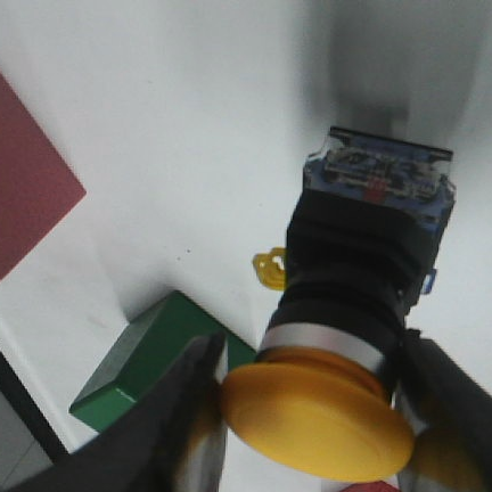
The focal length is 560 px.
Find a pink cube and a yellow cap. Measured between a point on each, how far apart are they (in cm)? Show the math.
Pink cube: pixel (11, 187), depth: about 18.7 cm
Yellow cap: pixel (316, 415), depth: about 9.6 cm
Difference across the image: about 11.2 cm
Depth difference = 18.7 - 9.6 = 9.1 cm
Total distance = sqrt(difference across the image^2 + depth difference^2) = sqrt(11.2^2 + 9.1^2) = 14.4 cm
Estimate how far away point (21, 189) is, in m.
0.190
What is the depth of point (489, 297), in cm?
18.4
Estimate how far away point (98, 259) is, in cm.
24.0
